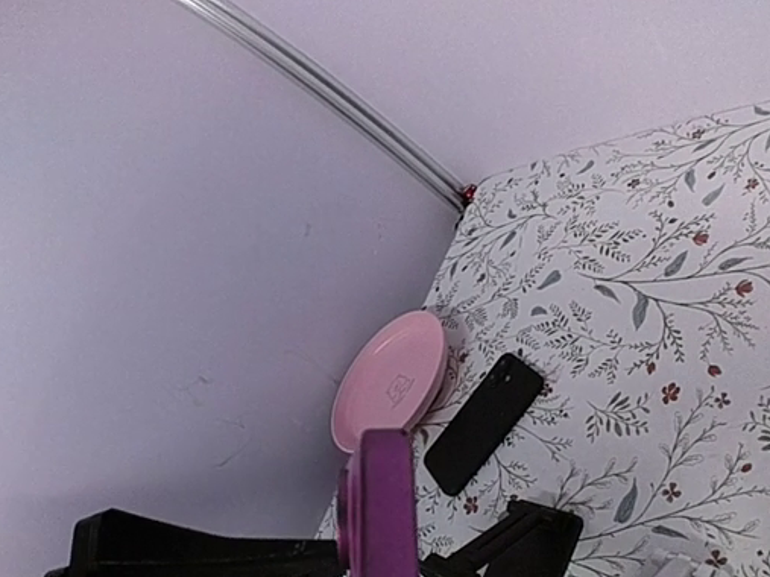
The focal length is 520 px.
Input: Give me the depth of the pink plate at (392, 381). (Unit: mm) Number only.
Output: 659
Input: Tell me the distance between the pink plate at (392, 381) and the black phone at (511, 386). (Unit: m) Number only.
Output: 0.201
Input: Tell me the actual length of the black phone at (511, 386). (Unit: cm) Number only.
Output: 14.6
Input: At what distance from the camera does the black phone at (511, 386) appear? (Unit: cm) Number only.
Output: 49.3
